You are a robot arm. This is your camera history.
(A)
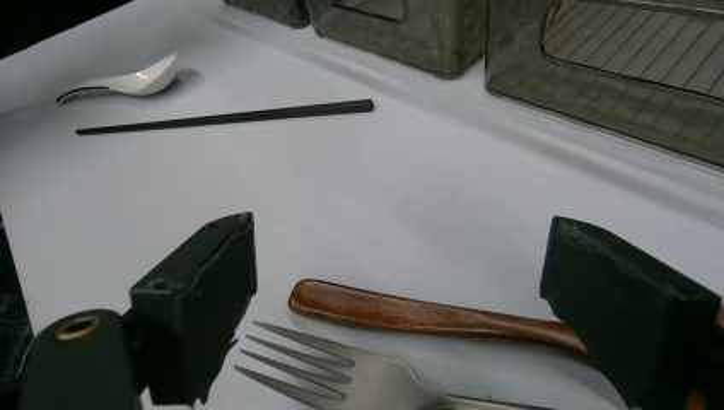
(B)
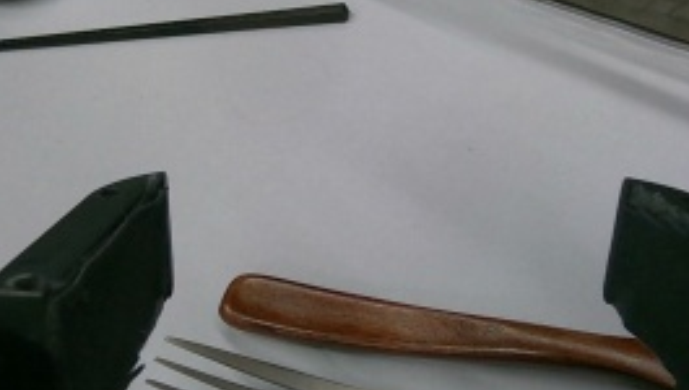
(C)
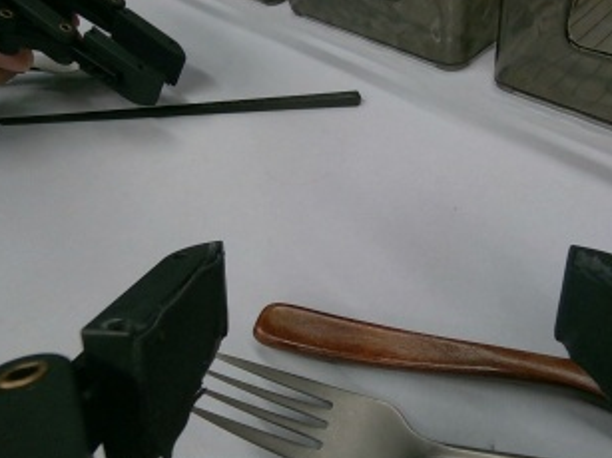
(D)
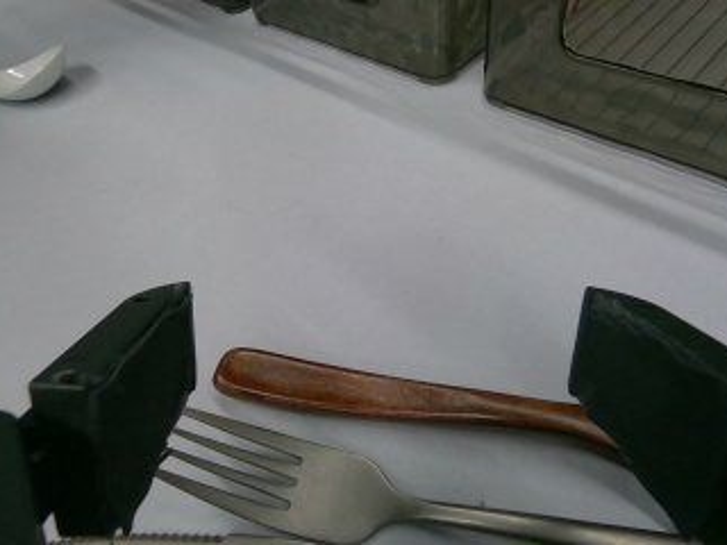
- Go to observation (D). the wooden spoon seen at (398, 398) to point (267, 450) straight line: 0.040 m
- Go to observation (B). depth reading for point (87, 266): 0.068 m
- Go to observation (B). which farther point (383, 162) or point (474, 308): Point (383, 162)
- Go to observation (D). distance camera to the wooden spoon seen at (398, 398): 0.138 m
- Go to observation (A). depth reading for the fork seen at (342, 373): 0.136 m
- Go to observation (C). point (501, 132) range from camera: 0.190 m
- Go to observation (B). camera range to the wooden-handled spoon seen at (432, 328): 0.143 m
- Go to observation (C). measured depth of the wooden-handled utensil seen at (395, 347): 0.135 m
